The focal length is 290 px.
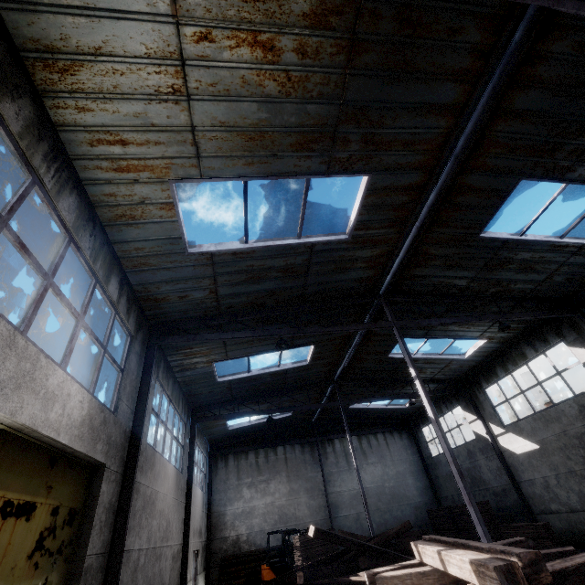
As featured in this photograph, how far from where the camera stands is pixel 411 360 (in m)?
9.22

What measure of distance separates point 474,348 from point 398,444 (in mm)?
12126

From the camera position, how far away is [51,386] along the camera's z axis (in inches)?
170

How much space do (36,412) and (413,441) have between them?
83.4ft

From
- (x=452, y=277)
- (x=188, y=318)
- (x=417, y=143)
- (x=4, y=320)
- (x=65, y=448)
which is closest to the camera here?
(x=4, y=320)

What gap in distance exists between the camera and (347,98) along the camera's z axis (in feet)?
17.9

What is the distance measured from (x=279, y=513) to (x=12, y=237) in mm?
22117

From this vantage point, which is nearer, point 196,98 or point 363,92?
point 196,98

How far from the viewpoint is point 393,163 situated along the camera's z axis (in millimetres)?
6801

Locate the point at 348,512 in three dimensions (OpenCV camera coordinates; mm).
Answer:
(3817, 14926, 19859)

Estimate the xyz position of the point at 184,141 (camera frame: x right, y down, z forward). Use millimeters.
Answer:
(-1977, -2762, 5340)

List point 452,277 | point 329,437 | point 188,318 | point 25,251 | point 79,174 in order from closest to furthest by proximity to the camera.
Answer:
point 25,251
point 79,174
point 188,318
point 452,277
point 329,437

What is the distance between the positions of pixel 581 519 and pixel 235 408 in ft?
52.6

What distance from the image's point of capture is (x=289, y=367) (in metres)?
14.2

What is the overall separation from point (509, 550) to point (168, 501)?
35.1ft

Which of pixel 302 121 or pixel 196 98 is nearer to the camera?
pixel 196 98

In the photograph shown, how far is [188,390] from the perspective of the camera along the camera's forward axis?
13492 mm

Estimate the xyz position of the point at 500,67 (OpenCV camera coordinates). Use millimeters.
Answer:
(4038, -4375, 5680)

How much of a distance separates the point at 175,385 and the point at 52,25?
11.1 m

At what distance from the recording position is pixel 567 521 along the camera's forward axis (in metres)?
12.4

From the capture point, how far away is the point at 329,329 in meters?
9.74

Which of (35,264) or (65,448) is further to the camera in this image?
(65,448)

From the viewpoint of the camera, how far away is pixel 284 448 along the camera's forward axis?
21938mm
